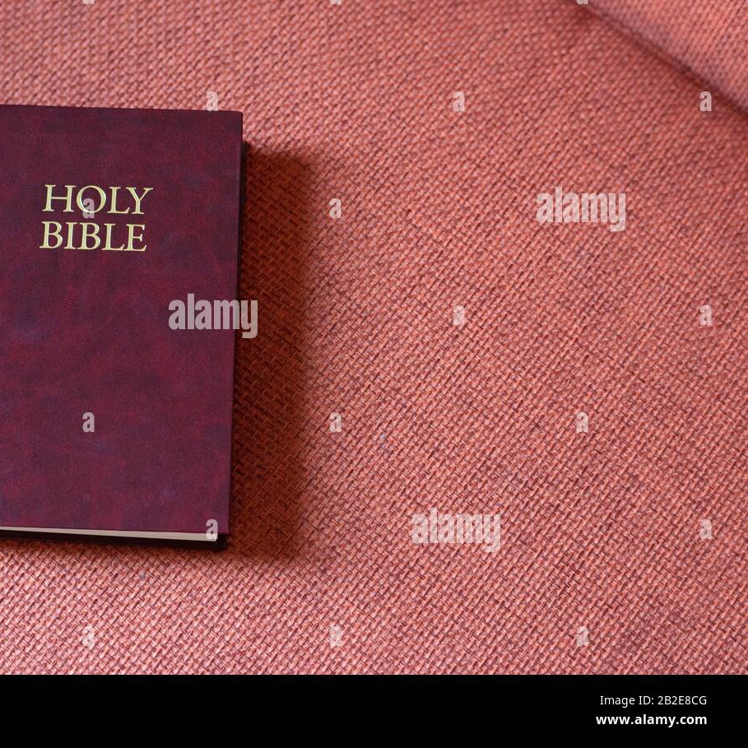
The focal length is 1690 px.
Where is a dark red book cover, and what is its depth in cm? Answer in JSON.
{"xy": [88, 326], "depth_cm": 83.0}
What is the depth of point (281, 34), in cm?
88.8
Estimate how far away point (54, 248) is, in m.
0.837
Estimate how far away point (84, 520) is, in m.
0.816
